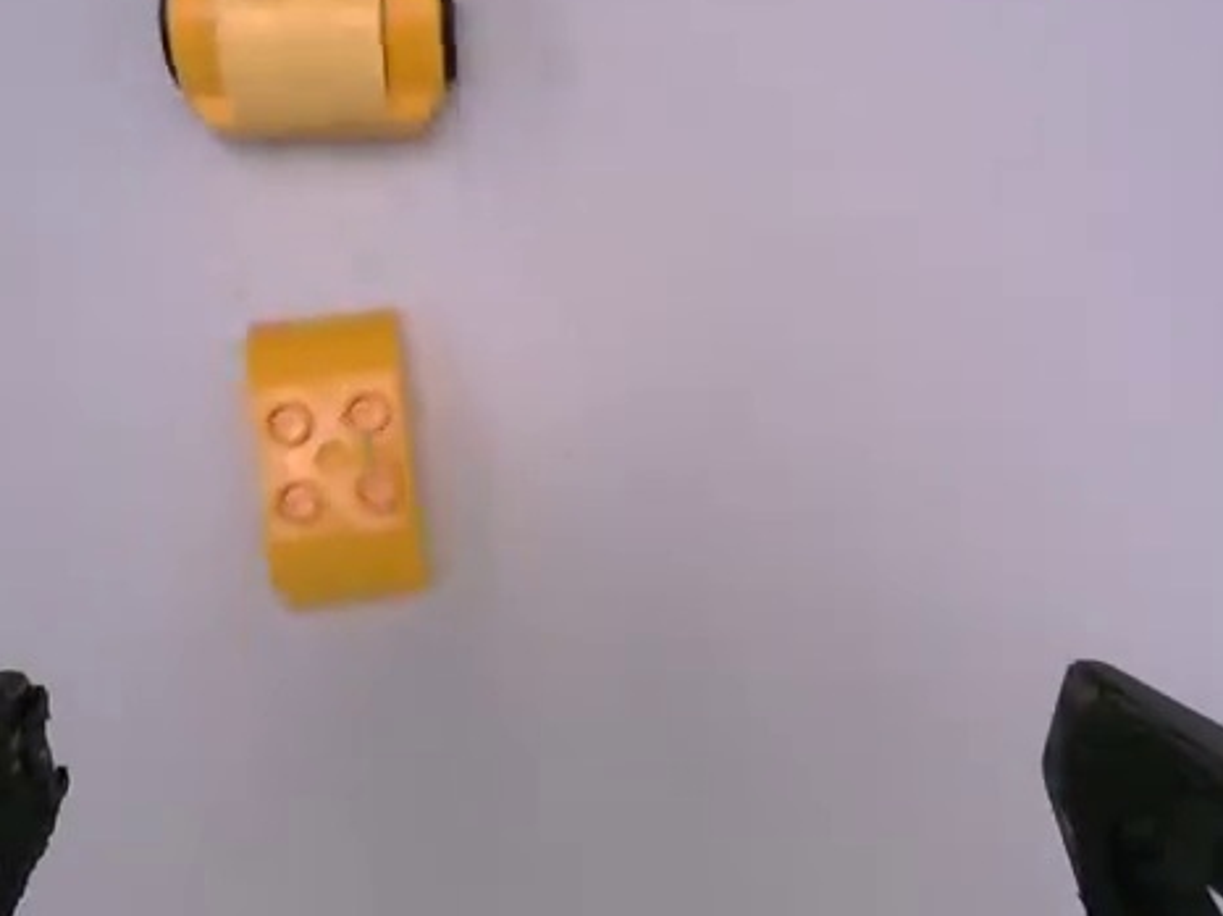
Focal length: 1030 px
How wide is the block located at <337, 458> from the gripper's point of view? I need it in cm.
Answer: Approx. 3.2cm.
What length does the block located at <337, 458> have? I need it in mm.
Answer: Approx. 59mm.
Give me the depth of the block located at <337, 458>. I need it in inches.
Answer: Approx. 8.3in.
